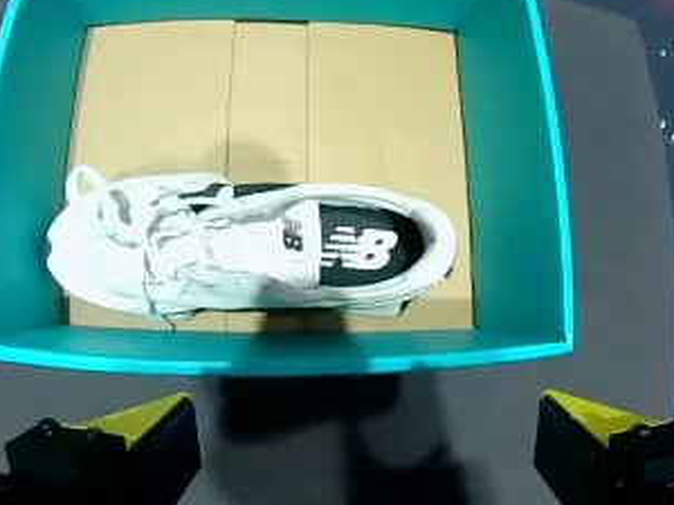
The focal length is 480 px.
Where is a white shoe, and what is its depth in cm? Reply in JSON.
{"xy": [248, 250], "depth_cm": 28.0}
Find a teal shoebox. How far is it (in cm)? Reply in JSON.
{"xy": [10, 164], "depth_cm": 24.6}
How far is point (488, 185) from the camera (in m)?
0.38
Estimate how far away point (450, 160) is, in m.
0.42
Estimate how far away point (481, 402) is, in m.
0.40
